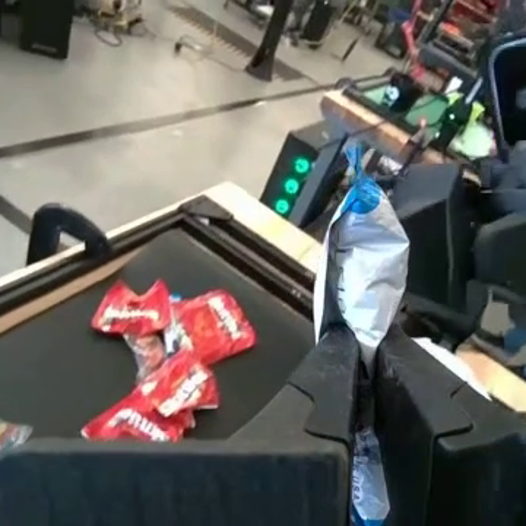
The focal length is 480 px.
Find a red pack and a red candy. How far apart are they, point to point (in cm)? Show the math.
Red pack: pixel (133, 314), depth ≈ 50.2 cm
Red candy: pixel (178, 387), depth ≈ 45.9 cm
Difference in the image plane ≈ 9.0 cm
Depth difference = 50.2 − 45.9 = 4.3 cm
Straight-line distance = √(difference in the image plane² + depth difference²) = √(9.0² + 4.3²) = 10.0 cm
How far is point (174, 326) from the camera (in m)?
0.519
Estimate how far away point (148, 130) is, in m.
2.690
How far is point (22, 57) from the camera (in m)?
2.703
